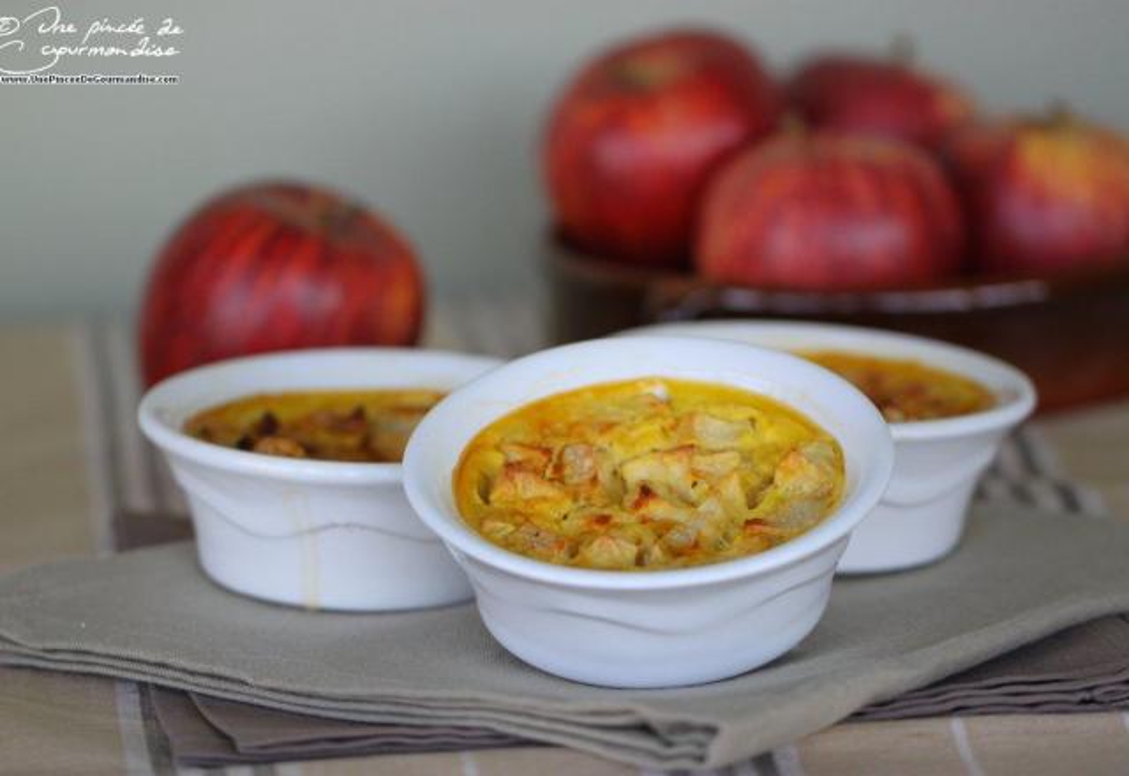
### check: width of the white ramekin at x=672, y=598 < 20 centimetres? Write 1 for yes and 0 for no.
1

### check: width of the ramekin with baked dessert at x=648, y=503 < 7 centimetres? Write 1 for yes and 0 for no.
0

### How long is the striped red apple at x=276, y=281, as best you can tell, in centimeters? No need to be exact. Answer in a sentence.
The maximum extent of the striped red apple at x=276, y=281 is roughly 8 centimetres.

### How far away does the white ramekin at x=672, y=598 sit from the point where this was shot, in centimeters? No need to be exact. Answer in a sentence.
The distance between the lens and the white ramekin at x=672, y=598 is 54 centimetres.

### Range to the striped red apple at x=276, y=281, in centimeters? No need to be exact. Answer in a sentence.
The depth of the striped red apple at x=276, y=281 is 76 centimetres.

